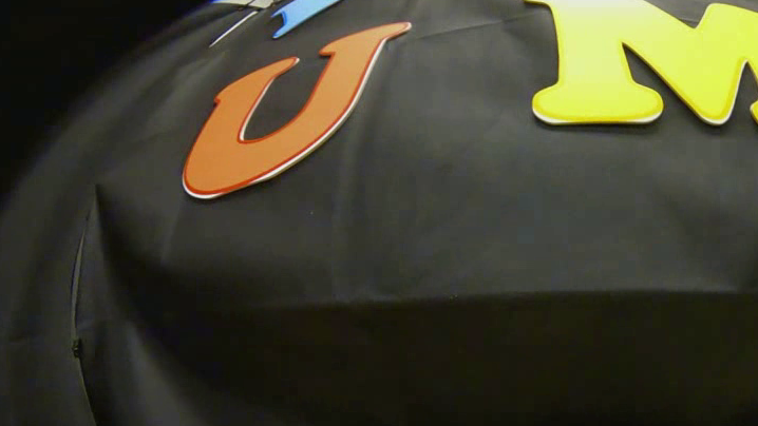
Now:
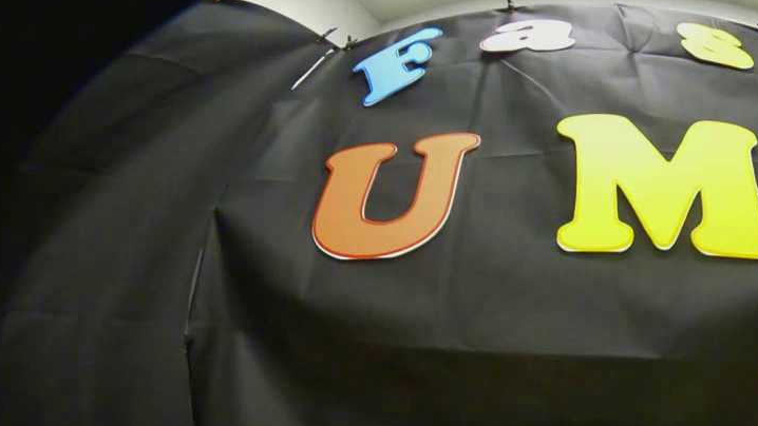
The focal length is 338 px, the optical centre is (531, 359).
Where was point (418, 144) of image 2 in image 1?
[325, 48]
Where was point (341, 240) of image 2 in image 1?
[211, 175]
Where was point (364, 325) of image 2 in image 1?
[242, 288]
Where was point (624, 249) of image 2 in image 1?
[649, 119]
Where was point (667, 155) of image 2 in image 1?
[689, 23]
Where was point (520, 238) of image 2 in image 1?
[471, 116]
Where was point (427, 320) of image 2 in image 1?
[320, 261]
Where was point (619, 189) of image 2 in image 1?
[627, 48]
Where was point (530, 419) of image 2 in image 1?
[516, 415]
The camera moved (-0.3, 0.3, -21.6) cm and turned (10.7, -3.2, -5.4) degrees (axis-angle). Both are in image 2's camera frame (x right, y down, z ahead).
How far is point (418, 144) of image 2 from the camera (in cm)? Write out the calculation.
Match in image 1: (325, 48)
Lens distortion: too large to triangulate
Depth by eye ≈ 48.2 cm
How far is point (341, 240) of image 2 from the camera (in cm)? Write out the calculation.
Match in image 1: (211, 175)
Lens distortion: too large to triangulate
Depth by eye ≈ 47.7 cm
